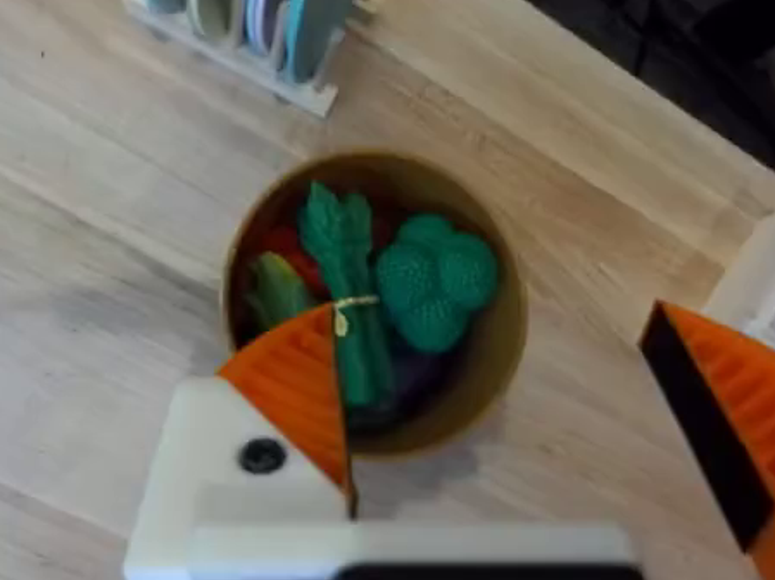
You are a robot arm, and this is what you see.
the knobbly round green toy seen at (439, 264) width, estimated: 48 millimetres.
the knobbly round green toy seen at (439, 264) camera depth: 283 millimetres.
